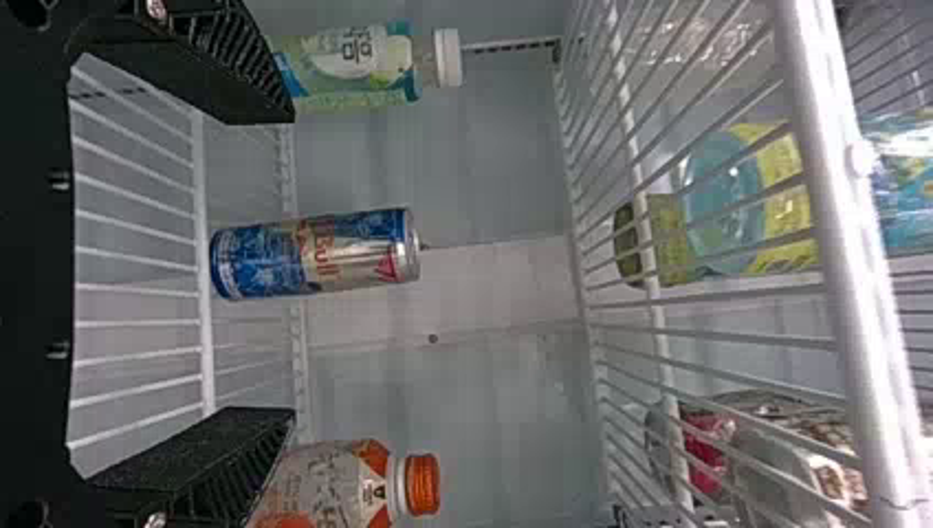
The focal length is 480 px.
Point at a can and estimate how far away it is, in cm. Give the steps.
Pixel: (337, 251)
Edge pixels: (213, 268), (418, 242)
Size in pixels = √((418 − 213)² + (268 − 242)²) = 207 px
True size ≈ 13.3 cm
Depth = focal length × true size / size in pixels = 480 × 13.3 / 207 = 30.8 cm
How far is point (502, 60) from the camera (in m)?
0.48
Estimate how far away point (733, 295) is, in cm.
19.2
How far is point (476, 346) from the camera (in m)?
0.47
